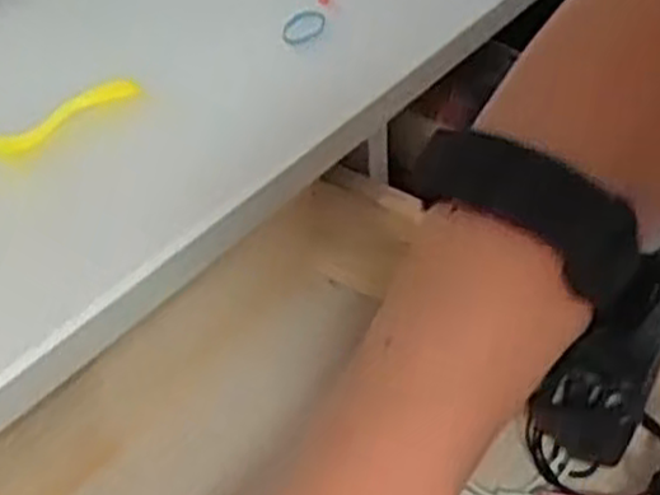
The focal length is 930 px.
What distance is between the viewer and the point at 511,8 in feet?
1.49

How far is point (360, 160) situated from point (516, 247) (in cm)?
21.1

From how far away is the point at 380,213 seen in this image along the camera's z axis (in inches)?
16.62

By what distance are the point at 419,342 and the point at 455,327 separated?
1.0cm

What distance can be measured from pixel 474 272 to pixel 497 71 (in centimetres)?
29.5

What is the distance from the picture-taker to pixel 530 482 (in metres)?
0.37

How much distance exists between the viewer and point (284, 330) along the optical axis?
0.44 metres

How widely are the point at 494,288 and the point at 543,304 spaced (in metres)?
0.01

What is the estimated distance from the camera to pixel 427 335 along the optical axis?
238mm

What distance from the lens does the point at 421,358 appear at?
0.775 feet

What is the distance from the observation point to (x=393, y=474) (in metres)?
0.23

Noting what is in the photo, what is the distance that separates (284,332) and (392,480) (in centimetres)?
21.4

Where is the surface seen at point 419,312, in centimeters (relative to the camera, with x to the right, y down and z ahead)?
(2.3, 1.7, 24.1)

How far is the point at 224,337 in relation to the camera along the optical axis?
0.42 m

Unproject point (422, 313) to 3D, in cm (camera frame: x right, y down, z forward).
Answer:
(2.4, 1.7, 24.0)

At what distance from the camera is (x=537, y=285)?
241mm

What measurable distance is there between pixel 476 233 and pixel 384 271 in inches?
7.90

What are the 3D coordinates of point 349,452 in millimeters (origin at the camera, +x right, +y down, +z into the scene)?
(5, 51, 232)
